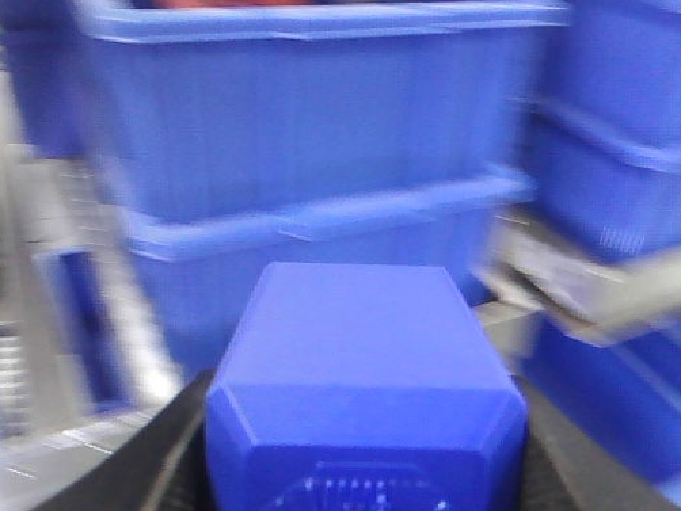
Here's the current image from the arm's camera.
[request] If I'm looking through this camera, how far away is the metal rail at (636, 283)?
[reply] 30.6 in.
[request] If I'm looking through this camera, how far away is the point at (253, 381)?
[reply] 3.8 in.
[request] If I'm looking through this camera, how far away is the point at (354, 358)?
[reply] 4.1 in.
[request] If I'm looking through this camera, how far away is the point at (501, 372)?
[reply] 4.0 in.
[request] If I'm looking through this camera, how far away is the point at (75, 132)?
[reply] 35.7 in.
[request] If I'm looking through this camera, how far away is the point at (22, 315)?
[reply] 26.7 in.
